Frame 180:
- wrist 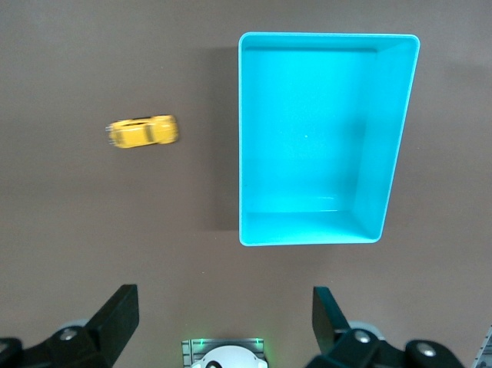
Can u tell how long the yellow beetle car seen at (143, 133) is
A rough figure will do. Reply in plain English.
I'd guess 12 centimeters.
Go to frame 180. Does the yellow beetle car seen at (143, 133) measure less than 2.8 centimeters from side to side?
No
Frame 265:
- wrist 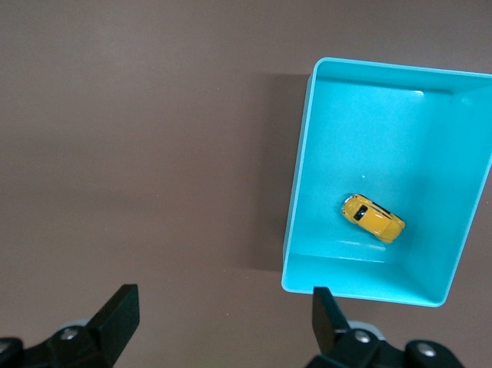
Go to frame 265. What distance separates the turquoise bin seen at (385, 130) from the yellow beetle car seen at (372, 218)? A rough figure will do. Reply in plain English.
Approximately 14 centimeters.
